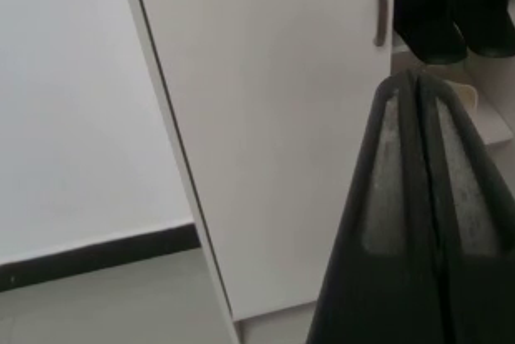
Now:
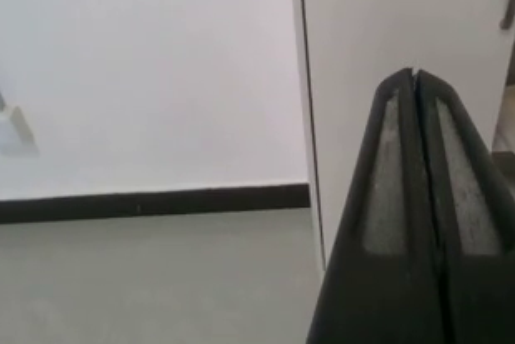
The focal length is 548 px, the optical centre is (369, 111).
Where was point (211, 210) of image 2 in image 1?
[100, 267]
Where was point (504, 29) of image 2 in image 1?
[379, 45]
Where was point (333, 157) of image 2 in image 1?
[217, 201]
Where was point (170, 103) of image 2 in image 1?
[29, 160]
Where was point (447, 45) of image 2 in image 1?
[322, 69]
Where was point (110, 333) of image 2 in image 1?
out of view
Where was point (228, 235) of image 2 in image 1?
[122, 291]
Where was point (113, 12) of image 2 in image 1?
out of view
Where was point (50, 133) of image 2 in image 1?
out of view
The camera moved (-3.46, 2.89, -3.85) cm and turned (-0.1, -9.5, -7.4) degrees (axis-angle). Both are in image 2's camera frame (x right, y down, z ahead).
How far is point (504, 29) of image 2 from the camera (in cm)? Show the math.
Same point in image 1: (379, 45)
Lens distortion: small
Without the rotation = (379, 45) rotated by (0.1, 9.5, 7.4) degrees = (479, 51)
Parallax in x = 479 − 504 = -25 px
Pixels from centre = 479 − 369 = 110 px
Depth = (focal length × move right − pixels from centre × move ahead) / parallax = (548 × (-3.46) − 110 × (-3.85)) / (-25) = (-1896.08 − (-423.5)) / (-25) = -1472.58 / (-25) = 58.9 cm
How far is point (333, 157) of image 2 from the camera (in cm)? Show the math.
Same point in image 1: (217, 201)
Lens distortion: small
Without the rotation = (217, 201) rotated by (0.1, 9.5, 7.4) degrees = (301, 183)
Parallax in x = 301 − 333 = -32 px
Pixels from centre = 301 − 369 = -68 px
Depth = (focal length × move right − pixels from centre × move ahead) / parallax = (548 × (-3.46) − (-68) × (-3.85)) / (-32) = (-1896.08 − 261.8) / (-32) = -2157.88 / (-32) = 67.4 cm
